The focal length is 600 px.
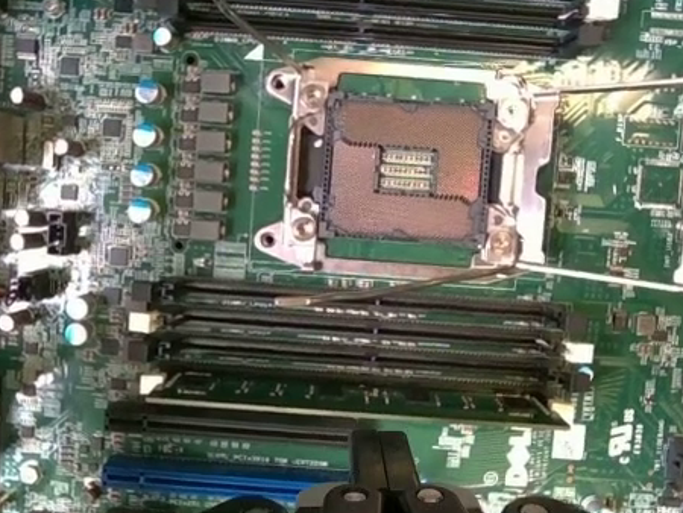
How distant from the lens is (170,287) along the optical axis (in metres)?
0.20

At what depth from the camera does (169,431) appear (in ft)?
0.70

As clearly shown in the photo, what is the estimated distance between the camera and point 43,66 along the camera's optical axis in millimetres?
210

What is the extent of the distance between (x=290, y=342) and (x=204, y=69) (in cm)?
10.3

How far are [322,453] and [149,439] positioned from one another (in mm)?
65

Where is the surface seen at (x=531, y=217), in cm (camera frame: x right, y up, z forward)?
(6.5, 1.3, 20.5)

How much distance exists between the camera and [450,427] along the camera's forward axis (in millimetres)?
223

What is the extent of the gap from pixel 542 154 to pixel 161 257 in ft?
0.46

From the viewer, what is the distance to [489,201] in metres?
0.21

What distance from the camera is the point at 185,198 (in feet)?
0.70

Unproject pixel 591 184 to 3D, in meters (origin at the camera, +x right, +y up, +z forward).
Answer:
(0.090, 0.026, 0.216)

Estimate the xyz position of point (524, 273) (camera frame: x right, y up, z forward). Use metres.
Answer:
(0.066, -0.006, 0.217)

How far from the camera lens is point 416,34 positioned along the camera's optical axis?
206mm

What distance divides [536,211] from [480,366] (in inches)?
2.32

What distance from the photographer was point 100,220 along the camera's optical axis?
0.707ft

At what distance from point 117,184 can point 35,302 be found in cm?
5.4

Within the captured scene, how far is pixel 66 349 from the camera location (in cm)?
22.0

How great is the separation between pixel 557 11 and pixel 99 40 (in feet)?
0.54
